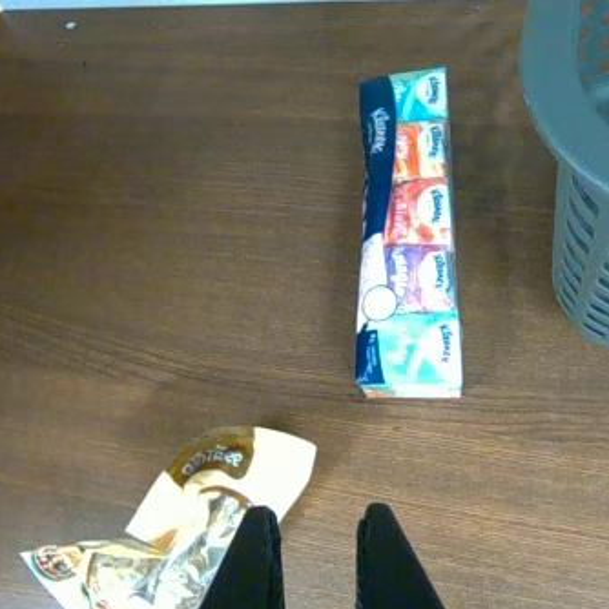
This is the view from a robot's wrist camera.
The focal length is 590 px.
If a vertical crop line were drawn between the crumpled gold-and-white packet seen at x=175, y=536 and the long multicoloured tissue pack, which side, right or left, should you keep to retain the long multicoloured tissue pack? right
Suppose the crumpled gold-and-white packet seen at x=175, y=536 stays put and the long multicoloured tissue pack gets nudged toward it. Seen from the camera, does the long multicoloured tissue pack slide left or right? left
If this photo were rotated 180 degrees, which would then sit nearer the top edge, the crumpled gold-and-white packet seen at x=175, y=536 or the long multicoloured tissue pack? the crumpled gold-and-white packet
